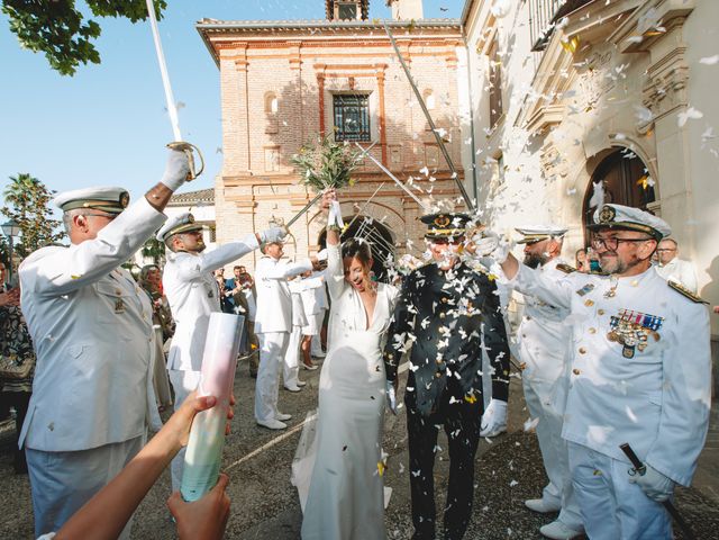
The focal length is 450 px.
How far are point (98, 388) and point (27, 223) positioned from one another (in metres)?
21.9

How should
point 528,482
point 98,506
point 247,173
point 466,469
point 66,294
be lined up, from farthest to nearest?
point 247,173 → point 528,482 → point 466,469 → point 66,294 → point 98,506

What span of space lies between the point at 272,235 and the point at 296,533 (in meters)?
2.43

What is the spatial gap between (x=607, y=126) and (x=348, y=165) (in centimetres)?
866

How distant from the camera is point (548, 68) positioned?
27.0 feet

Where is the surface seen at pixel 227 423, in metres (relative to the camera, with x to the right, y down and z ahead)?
(-0.32, 0.37, 1.08)

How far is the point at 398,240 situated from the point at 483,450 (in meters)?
12.1

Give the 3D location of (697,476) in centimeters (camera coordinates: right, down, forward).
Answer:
(298, 182, 395)

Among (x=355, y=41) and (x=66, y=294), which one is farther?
(x=355, y=41)

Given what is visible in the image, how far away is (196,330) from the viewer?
4195 mm

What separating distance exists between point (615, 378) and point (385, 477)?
2.53m

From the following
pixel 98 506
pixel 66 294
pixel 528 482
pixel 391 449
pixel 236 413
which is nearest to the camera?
pixel 98 506

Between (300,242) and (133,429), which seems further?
(300,242)

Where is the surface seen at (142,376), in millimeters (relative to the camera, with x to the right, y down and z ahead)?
(-1288, 629, 2656)

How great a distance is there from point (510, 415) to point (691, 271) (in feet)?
9.61

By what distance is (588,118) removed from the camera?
7.75 meters

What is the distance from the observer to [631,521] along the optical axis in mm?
2406

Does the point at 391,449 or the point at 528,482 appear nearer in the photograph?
the point at 528,482

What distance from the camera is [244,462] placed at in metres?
4.83

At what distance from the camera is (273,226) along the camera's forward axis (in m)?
4.36

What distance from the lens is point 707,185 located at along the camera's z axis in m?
5.66

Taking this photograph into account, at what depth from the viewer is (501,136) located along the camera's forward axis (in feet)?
42.8

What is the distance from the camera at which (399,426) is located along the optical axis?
18.5ft
